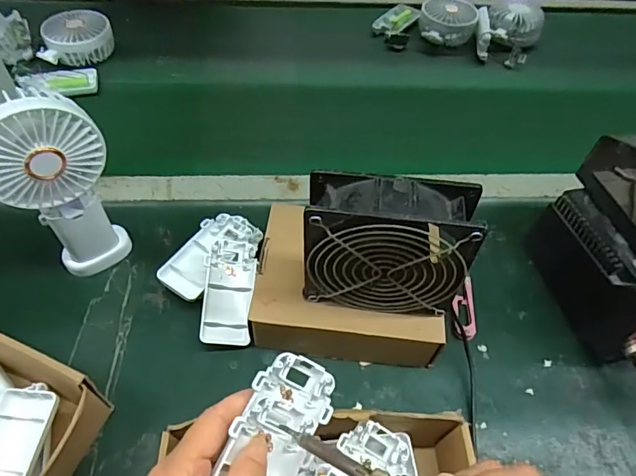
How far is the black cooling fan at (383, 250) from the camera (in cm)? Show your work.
Edges: (303, 234), (486, 234)
Actual size ≈ 13.9 cm
Size in the image = 486 - 303 = 183 px
Focal length ≈ 470 px
Depth = focal length · actual size / size in the image = 470 · 13.9 / 183 = 35.7 cm
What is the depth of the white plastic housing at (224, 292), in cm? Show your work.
Edges: (233, 240), (223, 345)
Actual size ≈ 9.7 cm
Size in the image = √((233 - 223)² + (345 - 240)²) = 105 px
Depth = focal length · actual size / size in the image = 470 · 9.7 / 105 = 43.4 cm
